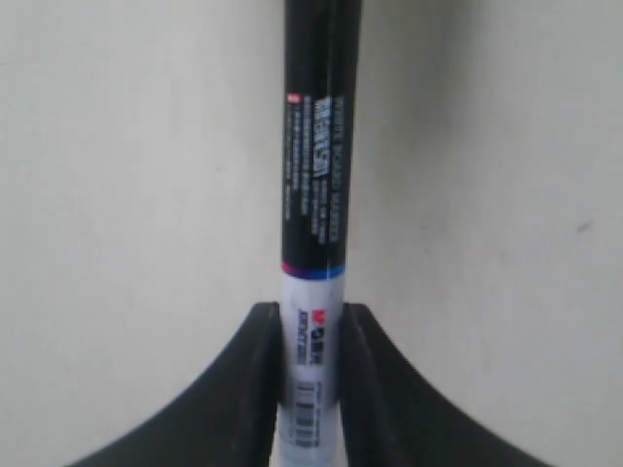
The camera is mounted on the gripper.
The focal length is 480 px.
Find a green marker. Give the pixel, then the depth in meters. I can't answer that: there isn't a green marker in the photo.
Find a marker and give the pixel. column 316, row 195
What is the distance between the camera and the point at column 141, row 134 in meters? The z-distance from the camera to the point at column 141, row 134 is 0.177 meters.
